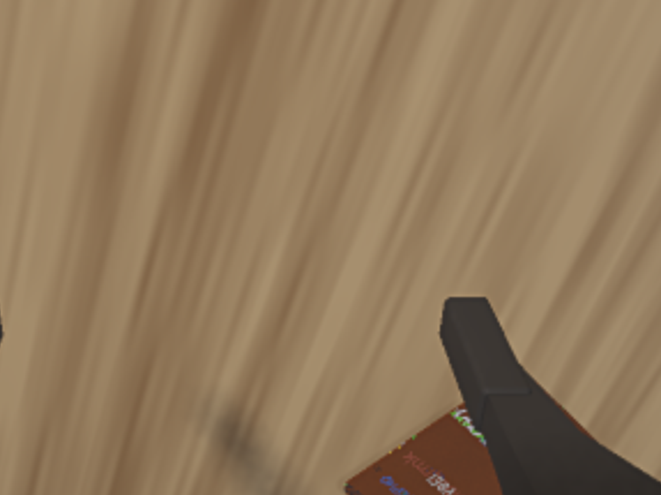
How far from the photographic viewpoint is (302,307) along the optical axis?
0.179 m

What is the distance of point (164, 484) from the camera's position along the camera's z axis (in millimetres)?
202

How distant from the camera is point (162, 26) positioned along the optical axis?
0.144 meters

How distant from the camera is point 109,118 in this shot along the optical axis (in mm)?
152

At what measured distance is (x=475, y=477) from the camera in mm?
209

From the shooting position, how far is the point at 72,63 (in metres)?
0.145

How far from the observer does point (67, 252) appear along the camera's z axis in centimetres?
16.5

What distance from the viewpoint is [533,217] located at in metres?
0.173
